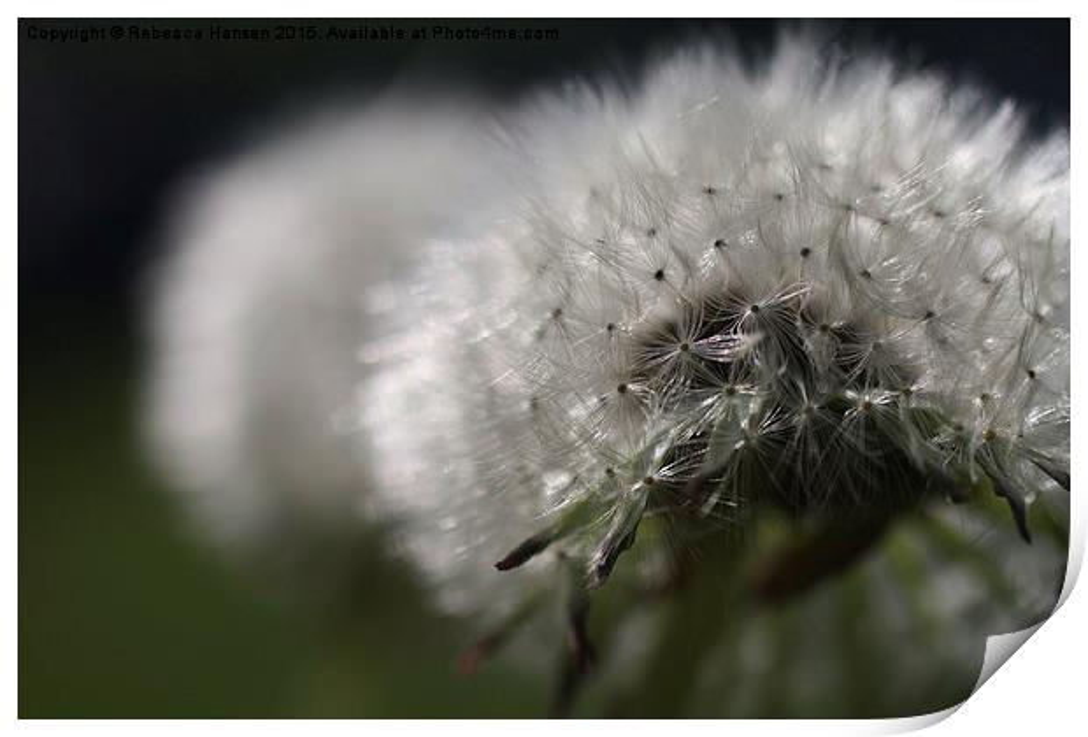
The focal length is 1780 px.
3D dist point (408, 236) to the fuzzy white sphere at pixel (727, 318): 0.9 inches
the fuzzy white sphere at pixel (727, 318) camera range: 3.9 inches
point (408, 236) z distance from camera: 4.4 inches
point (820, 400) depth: 3.9 inches
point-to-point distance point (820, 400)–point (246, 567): 1.5 inches
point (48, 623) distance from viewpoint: 4.4 inches
